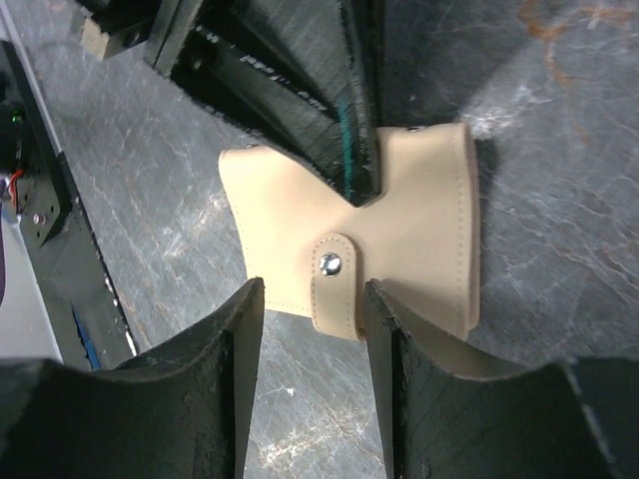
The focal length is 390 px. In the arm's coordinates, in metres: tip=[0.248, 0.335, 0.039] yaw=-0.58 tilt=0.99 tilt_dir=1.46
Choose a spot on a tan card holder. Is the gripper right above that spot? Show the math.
Tan card holder: pixel (316, 246)
Going straight down, the gripper lands at: (328, 283)
Offset right in the image ~ -0.007 m
Offset up in the image ~ 0.014 m
Image right, in the arm's axes = (cos(yaw), sin(yaw)) = (cos(-0.58), sin(-0.58)) = (0.836, -0.548)
Image up, in the arm's axes = (-sin(yaw), cos(yaw)) = (0.548, 0.836)
Move = offset right * image right + offset up * image up = -0.007 * (0.836, -0.548) + 0.014 * (0.548, 0.836) = (0.002, 0.016) m
New position = tip + move = (0.248, 0.335) + (0.002, 0.016) = (0.250, 0.351) m
Distance to move = sqrt(0.002**2 + 0.016**2) = 0.016 m
Lined up (within 0.02 m)? 0.016 < 0.02, so yes
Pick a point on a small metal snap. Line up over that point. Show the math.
Small metal snap: pixel (329, 261)
Going straight down, the gripper lands at: (328, 283)
Offset right in the image ~ 0.001 m
Offset up in the image ~ 0.008 m
Image right, in the arm's axes = (cos(yaw), sin(yaw)) = (cos(-0.58), sin(-0.58)) = (0.836, -0.548)
Image up, in the arm's axes = (-sin(yaw), cos(yaw)) = (0.548, 0.836)
Move = offset right * image right + offset up * image up = 0.001 * (0.836, -0.548) + 0.008 * (0.548, 0.836) = (0.005, 0.006) m
New position = tip + move = (0.248, 0.335) + (0.005, 0.006) = (0.253, 0.341) m
Distance to move = sqrt(0.005**2 + 0.006**2) = 0.008 m
Lined up already (within 0.02 m)? 0.008 < 0.02, so yes
